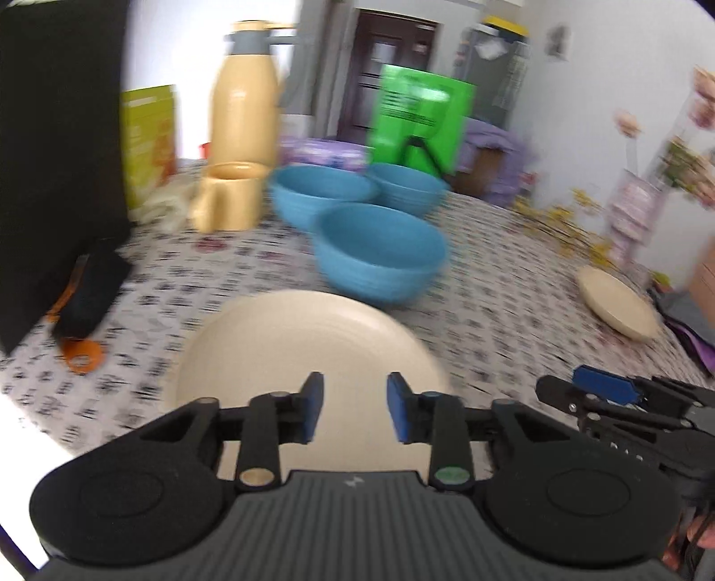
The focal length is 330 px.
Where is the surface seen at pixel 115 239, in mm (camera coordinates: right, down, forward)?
(-308, -75, 342)

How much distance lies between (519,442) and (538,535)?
3.1cm

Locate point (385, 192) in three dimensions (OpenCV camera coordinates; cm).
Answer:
(4.7, -16.7, 51.1)

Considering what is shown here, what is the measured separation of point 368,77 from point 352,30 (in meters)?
0.79

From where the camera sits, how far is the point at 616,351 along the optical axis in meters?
0.37

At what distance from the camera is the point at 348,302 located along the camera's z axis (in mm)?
288

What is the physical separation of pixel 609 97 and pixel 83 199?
6.457 feet

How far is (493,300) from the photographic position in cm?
41.5

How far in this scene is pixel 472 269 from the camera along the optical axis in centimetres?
46.9

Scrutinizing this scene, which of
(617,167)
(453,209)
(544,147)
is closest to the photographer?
(453,209)

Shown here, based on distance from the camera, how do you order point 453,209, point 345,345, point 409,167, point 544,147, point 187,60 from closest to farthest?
1. point 345,345
2. point 409,167
3. point 453,209
4. point 544,147
5. point 187,60

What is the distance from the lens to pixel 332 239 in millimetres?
377

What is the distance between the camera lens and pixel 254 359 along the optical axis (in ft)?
0.84

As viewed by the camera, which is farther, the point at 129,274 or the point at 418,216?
the point at 418,216

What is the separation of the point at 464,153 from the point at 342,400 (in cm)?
122.4

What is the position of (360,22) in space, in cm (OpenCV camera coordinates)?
(5.8, -389.1, 352.1)

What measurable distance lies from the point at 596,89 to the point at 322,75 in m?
3.26

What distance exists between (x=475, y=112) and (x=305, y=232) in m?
3.00

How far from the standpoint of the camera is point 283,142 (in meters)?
0.66

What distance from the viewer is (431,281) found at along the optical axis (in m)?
0.32

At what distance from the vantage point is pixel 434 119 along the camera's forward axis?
22.79 inches

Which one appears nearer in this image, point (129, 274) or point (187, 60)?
point (129, 274)

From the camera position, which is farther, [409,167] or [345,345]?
[409,167]
